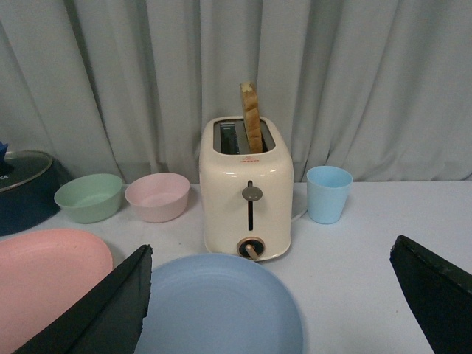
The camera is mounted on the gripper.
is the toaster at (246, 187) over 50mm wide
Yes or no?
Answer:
Yes.
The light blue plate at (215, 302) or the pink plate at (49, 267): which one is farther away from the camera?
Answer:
The pink plate.
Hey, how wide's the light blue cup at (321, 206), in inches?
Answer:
2.5in.
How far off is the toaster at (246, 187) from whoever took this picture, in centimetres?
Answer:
35.3cm.
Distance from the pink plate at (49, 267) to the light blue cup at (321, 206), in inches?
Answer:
17.1in.
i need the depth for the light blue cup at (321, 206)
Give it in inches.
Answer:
19.5in.
